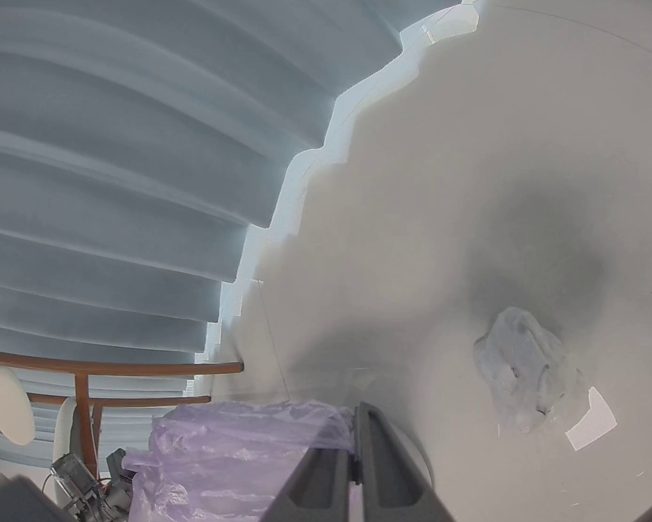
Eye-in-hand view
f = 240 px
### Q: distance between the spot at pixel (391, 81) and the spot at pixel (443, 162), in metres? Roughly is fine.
0.24 metres

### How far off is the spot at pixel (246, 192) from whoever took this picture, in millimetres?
500 millimetres

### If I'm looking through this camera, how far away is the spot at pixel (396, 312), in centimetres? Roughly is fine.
29 centimetres

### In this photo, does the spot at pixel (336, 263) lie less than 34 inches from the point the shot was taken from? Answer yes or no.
yes

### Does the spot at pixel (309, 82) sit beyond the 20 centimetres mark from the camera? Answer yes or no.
yes

